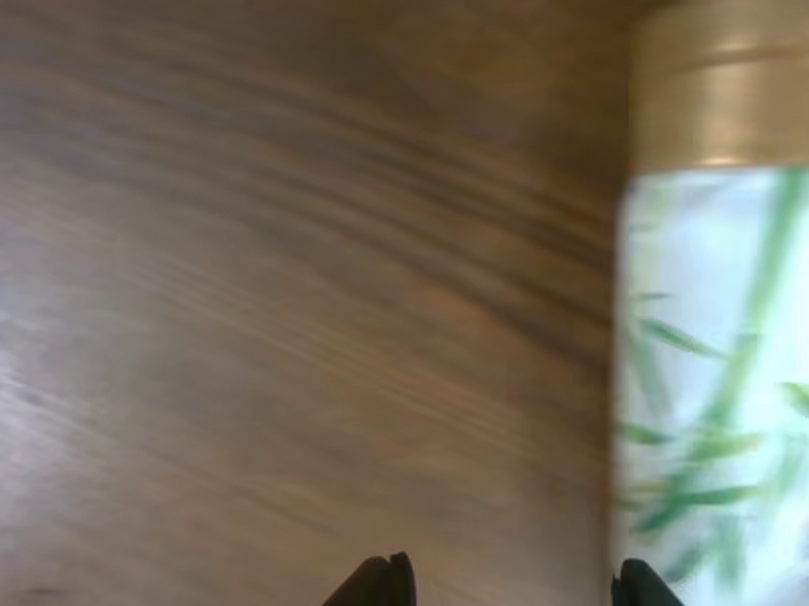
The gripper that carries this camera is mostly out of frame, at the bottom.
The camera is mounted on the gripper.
- Give the vertical distance between the gripper's pointing direction and the bottle seen at (777, 219) in the hand-mounted camera view. (in cm) Just the number. Positive means up.
= 5.0
- Tell me which way, left or right, the TCP should go for the bottle seen at (777, 219).
= right
- distance from camera to the bottle seen at (777, 219), in cm? Just the number.
= 9.8
